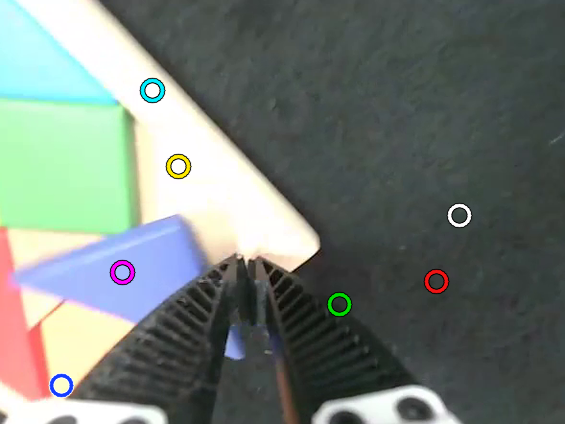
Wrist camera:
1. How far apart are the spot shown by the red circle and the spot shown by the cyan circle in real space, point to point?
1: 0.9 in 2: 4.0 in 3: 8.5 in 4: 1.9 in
2
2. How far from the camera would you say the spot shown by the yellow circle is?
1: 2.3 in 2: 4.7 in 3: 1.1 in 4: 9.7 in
2
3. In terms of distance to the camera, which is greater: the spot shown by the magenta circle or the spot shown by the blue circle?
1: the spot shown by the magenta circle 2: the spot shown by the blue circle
2
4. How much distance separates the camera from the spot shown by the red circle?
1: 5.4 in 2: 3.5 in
1
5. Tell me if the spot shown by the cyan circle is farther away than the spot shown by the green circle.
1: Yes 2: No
2
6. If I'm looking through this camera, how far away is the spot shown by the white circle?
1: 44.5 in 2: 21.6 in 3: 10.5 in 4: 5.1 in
4
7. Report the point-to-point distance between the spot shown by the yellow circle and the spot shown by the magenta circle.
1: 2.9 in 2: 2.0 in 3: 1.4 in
3
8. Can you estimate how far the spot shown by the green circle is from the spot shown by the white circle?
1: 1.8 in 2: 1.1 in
1
